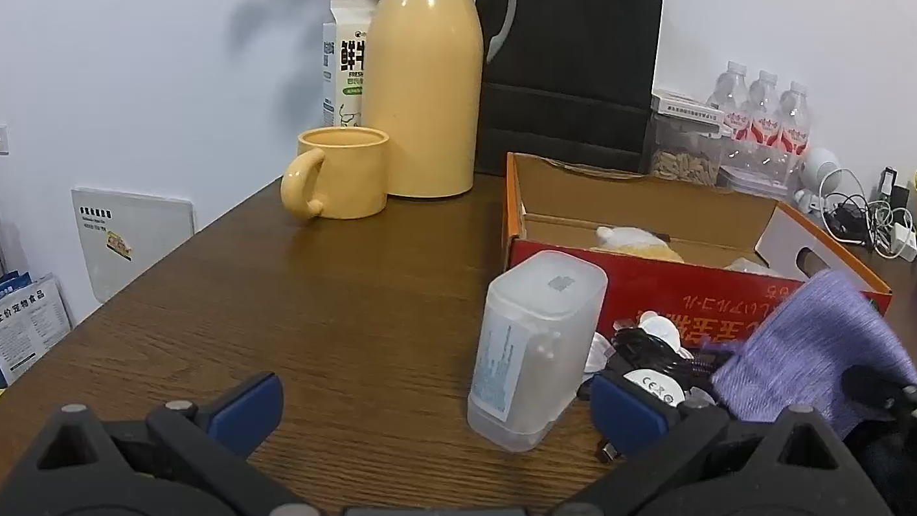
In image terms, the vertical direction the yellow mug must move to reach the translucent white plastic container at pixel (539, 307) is down.
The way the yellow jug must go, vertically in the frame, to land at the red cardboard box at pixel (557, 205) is down.
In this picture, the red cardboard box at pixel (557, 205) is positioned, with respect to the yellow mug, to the right.
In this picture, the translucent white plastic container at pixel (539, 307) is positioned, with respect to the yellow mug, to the right.
